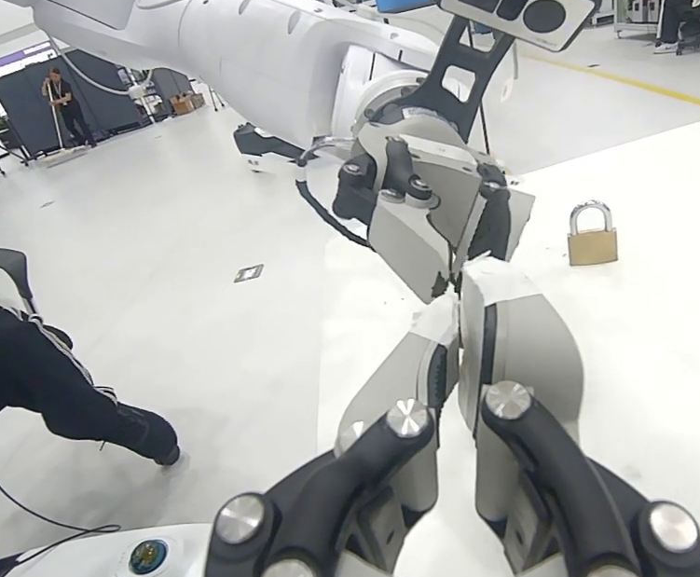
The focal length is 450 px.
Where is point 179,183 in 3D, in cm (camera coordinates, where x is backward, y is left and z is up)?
(-368.7, 128.6, 81.1)

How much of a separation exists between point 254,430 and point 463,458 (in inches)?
43.29

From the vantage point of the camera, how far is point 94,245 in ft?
9.704

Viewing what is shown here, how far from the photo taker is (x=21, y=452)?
4.842 feet

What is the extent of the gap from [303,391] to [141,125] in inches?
219.23

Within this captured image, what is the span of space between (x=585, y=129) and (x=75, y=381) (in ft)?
9.436

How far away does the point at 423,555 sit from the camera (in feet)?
0.773

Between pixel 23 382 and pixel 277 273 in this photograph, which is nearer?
pixel 23 382

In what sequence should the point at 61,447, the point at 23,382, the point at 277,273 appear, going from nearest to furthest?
1. the point at 23,382
2. the point at 61,447
3. the point at 277,273

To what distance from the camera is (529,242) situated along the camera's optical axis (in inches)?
17.76

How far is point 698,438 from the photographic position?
0.218 metres

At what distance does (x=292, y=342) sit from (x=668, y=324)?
138.3 centimetres

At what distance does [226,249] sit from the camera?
2.411 metres

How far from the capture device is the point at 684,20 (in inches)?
140.26

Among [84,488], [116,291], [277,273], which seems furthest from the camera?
[116,291]

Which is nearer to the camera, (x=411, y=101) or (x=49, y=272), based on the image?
(x=411, y=101)

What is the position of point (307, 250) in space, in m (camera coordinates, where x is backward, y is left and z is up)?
(-2.193, 0.185, 0.181)

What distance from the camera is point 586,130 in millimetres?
2569

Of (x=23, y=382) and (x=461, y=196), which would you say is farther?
(x=23, y=382)

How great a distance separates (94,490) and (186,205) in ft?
7.323

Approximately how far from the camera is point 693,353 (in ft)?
0.871

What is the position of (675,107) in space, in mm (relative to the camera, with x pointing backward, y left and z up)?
(-2549, -2119, 1201)

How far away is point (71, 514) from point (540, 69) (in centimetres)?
476.1
